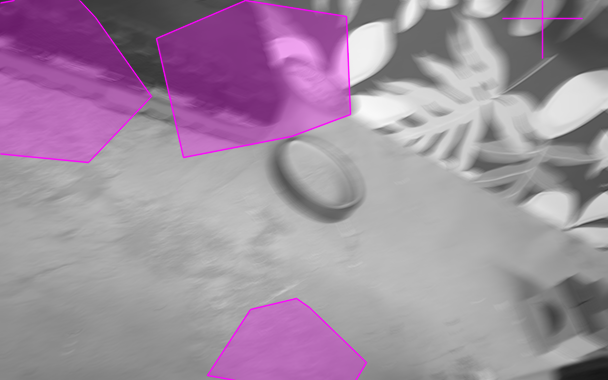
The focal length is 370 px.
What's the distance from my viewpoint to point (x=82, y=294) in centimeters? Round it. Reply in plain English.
I'd estimate 19 centimetres.
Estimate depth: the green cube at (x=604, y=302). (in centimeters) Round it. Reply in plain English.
I'd estimate 37 centimetres.
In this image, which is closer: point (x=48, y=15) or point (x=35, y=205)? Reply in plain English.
Point (x=35, y=205) is the nearer one.
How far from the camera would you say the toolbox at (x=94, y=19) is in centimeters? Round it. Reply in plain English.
Its depth is about 26 centimetres.
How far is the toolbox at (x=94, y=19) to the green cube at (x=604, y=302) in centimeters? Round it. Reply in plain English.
Estimated: 48 centimetres.
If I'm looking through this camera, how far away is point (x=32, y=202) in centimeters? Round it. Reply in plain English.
Somewhere near 21 centimetres.
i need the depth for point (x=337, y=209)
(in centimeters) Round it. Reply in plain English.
35 centimetres or so.
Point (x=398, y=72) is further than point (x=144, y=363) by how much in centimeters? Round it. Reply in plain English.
I'd say 37 centimetres.
